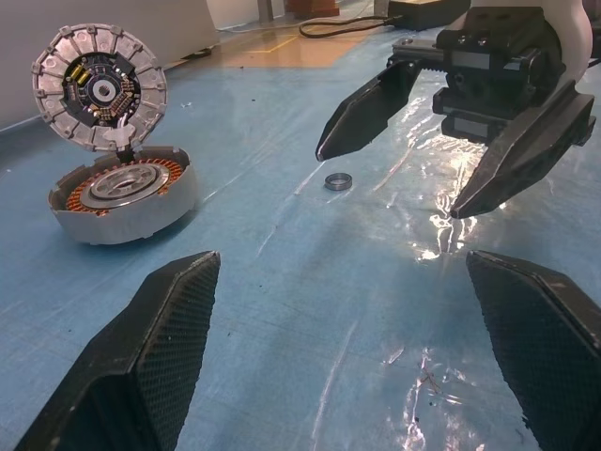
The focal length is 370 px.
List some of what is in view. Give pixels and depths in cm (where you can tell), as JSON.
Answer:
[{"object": "housing", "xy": [123, 193], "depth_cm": 23.2}, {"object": "lid", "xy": [99, 89], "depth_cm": 24.7}, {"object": "small metal ring", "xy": [338, 181]}]

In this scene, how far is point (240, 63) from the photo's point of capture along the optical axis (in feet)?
2.033

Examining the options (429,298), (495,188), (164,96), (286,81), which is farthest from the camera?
(286,81)

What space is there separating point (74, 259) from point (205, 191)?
10.1cm

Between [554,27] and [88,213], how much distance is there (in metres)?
0.256

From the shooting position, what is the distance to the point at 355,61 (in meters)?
0.548

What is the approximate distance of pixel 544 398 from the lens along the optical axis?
0.235 ft

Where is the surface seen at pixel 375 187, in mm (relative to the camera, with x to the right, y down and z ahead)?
(53, -30, 267)

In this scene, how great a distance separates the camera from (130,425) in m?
0.062

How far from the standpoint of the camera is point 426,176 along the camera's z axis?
27.1cm

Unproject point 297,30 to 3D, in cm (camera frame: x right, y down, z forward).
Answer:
(-0.7, -44.1, 81.8)

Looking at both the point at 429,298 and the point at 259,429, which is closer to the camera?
the point at 259,429

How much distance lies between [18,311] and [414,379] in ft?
0.682

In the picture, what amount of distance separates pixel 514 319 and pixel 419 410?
0.074 metres

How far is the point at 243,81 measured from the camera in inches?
20.97

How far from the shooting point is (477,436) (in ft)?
0.423

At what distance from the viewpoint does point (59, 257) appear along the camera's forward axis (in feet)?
0.776

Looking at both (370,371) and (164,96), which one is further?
(164,96)
